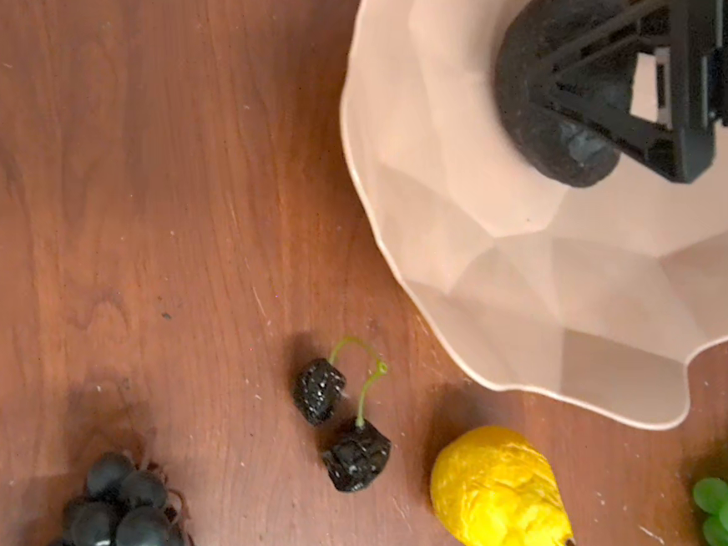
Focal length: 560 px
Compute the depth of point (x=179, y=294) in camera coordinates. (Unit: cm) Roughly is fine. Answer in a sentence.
Point (x=179, y=294) is at a depth of 25 cm.
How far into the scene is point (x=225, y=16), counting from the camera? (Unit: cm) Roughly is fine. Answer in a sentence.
Relative to the camera, point (x=225, y=16) sits at a depth of 27 cm.
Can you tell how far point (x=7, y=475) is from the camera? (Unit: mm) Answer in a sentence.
The estimated depth of point (x=7, y=475) from the camera is 212 mm.
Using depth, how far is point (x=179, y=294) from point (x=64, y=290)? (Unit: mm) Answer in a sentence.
From point (x=179, y=294) to point (x=64, y=290) it is 52 mm.
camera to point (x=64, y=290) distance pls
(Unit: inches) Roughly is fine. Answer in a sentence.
Measured from the camera, point (x=64, y=290) is 9 in away.
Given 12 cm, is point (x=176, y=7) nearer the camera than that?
no
